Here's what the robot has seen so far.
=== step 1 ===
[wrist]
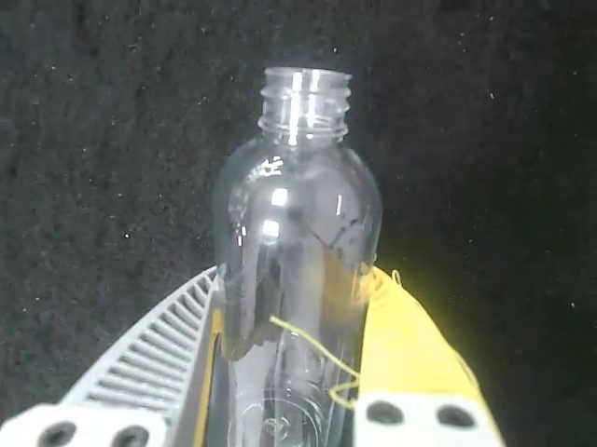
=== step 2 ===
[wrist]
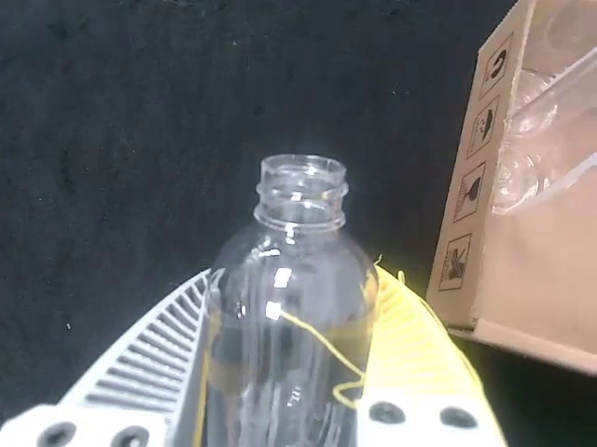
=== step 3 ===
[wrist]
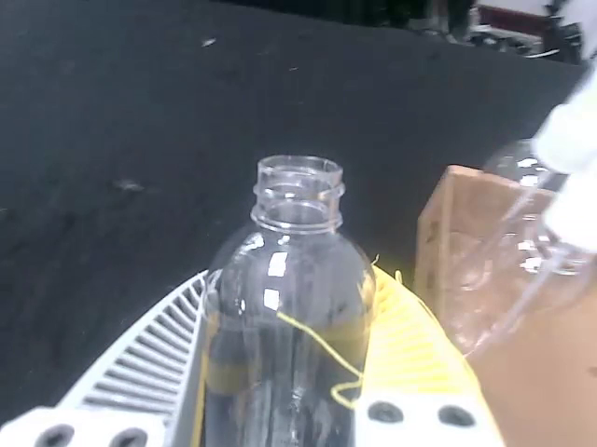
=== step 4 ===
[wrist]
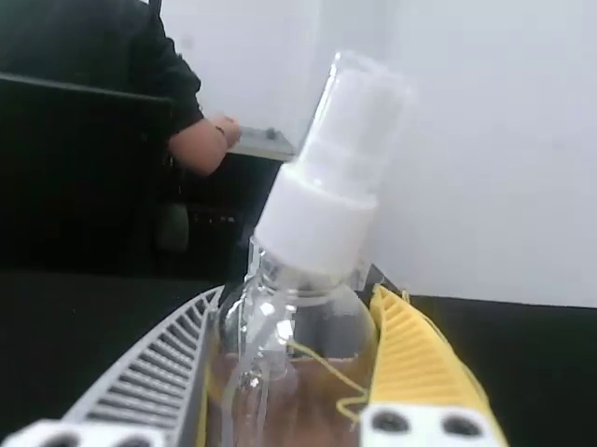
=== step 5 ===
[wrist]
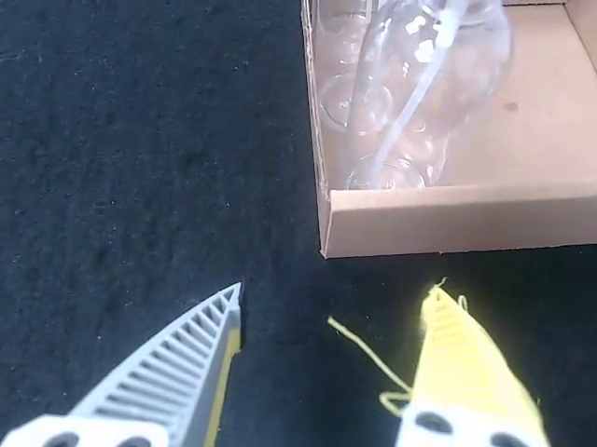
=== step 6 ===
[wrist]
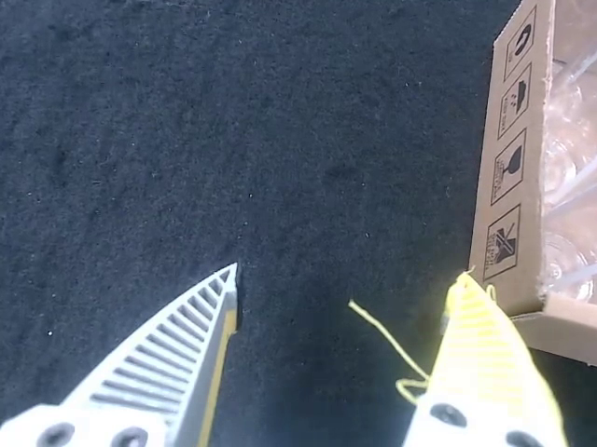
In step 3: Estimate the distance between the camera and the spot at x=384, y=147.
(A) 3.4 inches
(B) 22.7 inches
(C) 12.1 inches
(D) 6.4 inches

C

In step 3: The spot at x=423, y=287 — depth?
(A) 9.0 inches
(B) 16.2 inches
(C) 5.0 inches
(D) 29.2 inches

A

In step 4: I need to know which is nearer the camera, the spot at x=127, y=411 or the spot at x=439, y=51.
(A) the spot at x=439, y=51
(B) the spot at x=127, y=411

B

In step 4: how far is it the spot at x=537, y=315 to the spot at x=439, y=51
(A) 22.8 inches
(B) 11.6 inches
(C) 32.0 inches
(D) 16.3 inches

C

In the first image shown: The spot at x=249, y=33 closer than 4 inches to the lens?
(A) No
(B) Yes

A

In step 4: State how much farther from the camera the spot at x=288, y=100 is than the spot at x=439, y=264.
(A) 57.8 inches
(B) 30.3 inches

B

